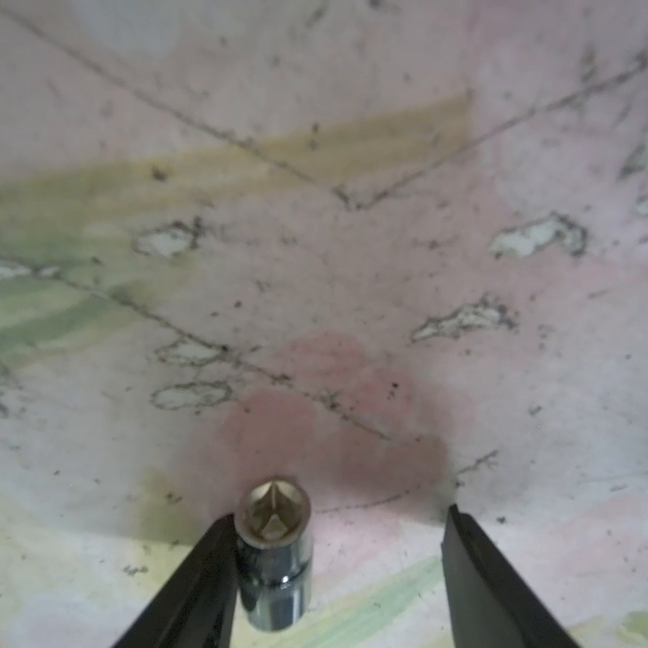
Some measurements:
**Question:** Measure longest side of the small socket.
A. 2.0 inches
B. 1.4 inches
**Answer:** B

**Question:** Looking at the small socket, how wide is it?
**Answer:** 0.7 inches

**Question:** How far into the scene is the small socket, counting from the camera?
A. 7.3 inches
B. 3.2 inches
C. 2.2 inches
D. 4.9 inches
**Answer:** B

